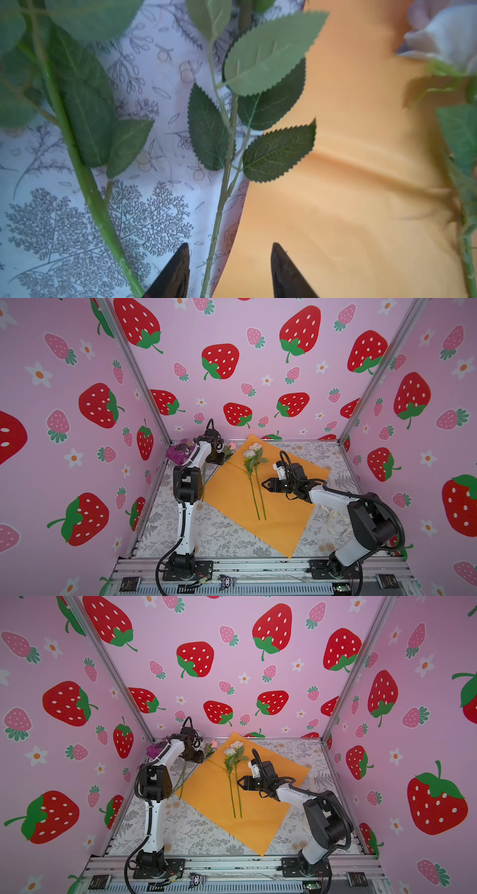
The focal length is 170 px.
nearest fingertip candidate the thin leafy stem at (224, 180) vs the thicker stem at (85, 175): thin leafy stem
